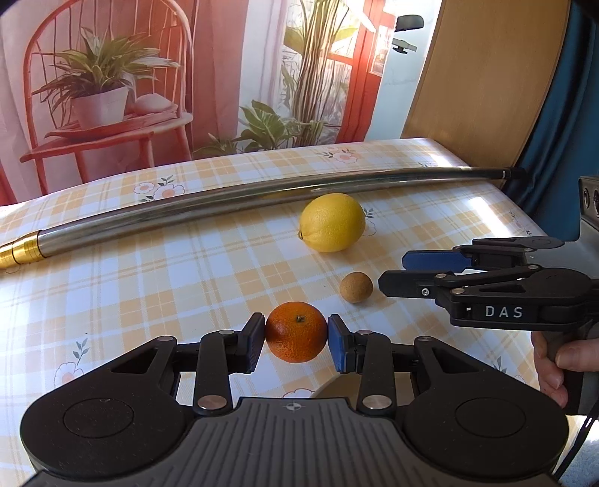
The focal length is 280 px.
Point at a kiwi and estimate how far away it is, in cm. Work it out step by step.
Position in the image: (356, 288)
Endpoints: (344, 299), (367, 276)
Size in the image = √((367 - 344)² + (299 - 276)²) = 33 px
True size ≈ 2.7 cm
Depth = focal length × true size / size in the image = 280 × 2.7 / 33 = 22.9 cm
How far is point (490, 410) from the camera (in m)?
0.05
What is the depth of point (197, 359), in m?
0.08
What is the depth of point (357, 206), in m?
0.25
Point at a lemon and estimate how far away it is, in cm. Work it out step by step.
Position in the image: (333, 220)
Endpoints: (299, 222), (365, 222)
Size in the image = 365 - 299 = 66 px
True size ≈ 6.0 cm
Depth = focal length × true size / size in the image = 280 × 6.0 / 66 = 25.5 cm
